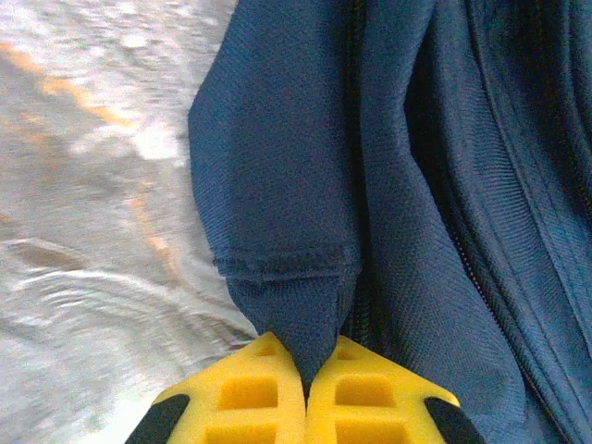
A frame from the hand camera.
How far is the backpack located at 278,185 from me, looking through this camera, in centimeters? About 9.1 centimeters.
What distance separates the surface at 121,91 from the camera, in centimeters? That's 8.7 centimeters.
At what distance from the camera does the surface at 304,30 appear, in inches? Its depth is about 3.6 inches.
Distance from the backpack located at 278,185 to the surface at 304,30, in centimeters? It comes to 3.9 centimeters.
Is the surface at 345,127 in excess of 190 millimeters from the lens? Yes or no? No.
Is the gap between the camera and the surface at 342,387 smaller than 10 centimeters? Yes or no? Yes.
